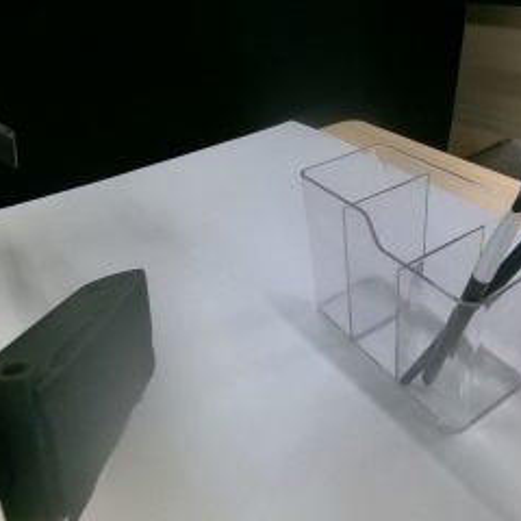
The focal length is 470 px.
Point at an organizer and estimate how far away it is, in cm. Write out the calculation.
Pixel: (402, 218)
Edge pixels: (379, 365), (452, 174)
Size in pixels = √((452 - 379)² + (365 - 174)²) = 204 px
True size ≈ 11.1 cm
Depth = focal length × true size / size in pixels = 470 × 11.1 / 204 = 25.6 cm
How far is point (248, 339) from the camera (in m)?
0.302
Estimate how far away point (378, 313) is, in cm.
24.6
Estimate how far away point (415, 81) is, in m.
1.255
